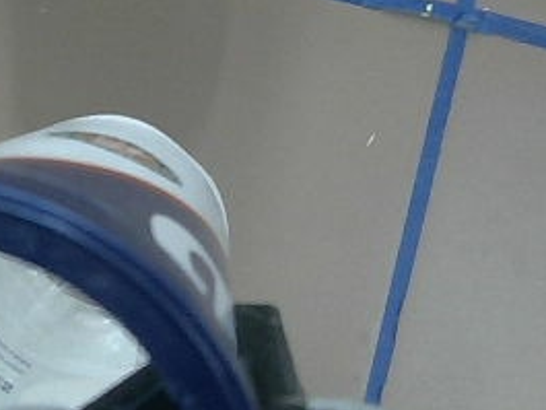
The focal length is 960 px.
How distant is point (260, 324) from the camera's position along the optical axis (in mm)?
154

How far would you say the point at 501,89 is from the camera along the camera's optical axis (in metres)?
0.417

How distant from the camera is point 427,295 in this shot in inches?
16.75

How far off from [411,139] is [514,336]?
106 millimetres

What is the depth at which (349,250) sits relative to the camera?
15.98 inches

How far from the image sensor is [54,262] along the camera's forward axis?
11.8cm

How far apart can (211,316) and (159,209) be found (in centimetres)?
4.4

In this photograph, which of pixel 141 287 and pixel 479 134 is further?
pixel 479 134

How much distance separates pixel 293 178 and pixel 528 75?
0.113 m

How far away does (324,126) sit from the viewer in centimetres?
38.9

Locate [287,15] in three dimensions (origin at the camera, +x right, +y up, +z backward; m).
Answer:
(0.006, 0.073, -0.372)

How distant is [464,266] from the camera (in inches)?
16.90

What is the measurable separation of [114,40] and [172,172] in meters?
0.098

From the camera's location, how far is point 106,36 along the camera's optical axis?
1.136 ft

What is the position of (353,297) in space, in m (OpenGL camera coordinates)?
(0.033, -0.038, -0.412)

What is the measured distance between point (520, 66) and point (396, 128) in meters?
0.062

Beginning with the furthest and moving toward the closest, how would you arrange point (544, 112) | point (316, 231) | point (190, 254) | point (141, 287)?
point (544, 112) → point (316, 231) → point (190, 254) → point (141, 287)

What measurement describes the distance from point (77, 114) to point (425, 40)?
0.479 ft

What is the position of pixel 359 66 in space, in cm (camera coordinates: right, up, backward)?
(3.4, 5.5, -38.9)

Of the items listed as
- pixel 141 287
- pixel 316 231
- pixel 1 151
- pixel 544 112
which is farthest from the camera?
pixel 544 112

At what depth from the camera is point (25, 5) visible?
1.091 feet

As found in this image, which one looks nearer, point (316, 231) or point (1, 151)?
point (1, 151)
